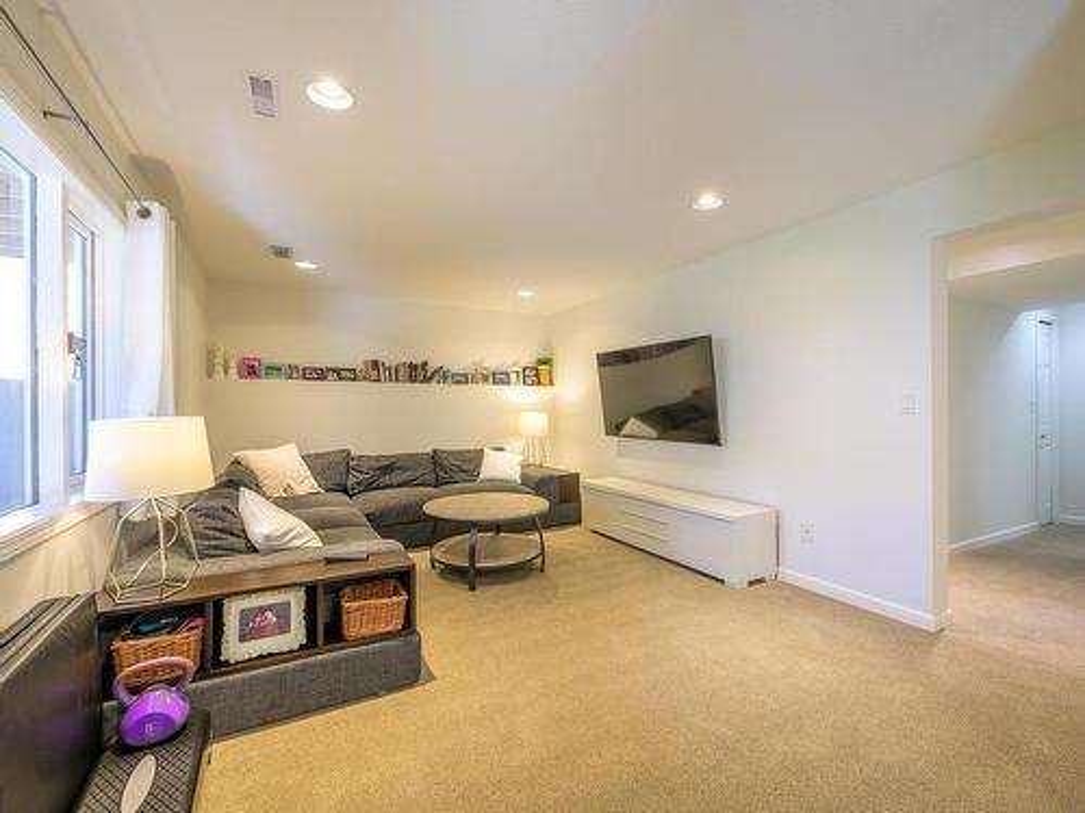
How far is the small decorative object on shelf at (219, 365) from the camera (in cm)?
452.0
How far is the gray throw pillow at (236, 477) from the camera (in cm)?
389.1
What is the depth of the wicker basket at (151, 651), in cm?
175.2
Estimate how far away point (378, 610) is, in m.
2.160
